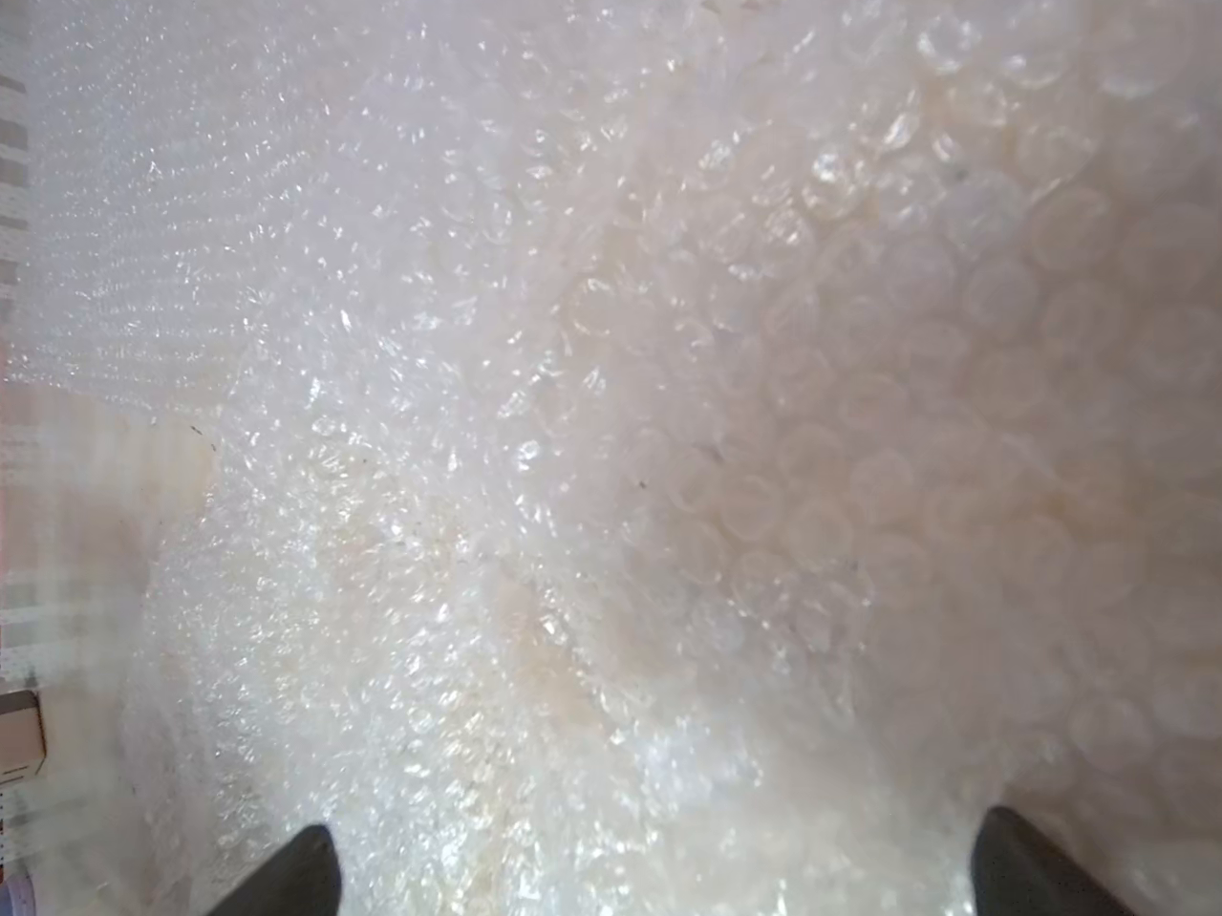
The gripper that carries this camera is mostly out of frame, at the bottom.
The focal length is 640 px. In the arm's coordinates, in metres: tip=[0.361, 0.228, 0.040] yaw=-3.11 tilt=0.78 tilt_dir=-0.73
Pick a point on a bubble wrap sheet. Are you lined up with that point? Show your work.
Bubble wrap sheet: pixel (860, 375)
Spot straight below the gripper: (737, 800)
Error right in the picture ≈ 0.023 m
Error up in the picture ≈ 0.072 m
Picture right, in the arm's axes = (cos(yaw), sin(yaw)) = (cos(-3.11), sin(-3.11)) = (-1.000, -0.032)
Picture up, in the arm's axes = (-sin(yaw), cos(yaw)) = (0.032, -1.000)
Move = error right × picture right + error up × picture up = 0.023 × (-1.000, -0.032) + 0.072 × (0.032, -1.000) = (-0.021, -0.073) m
Goal = tip + move = (0.361, 0.228) + (-0.021, -0.073) = (0.340, 0.155) m
Distance to move = √((-0.021)² + (-0.073)²) = 0.076 m
Lined up (within 0.02 m)? 0.076 ≥ 0.02, so no
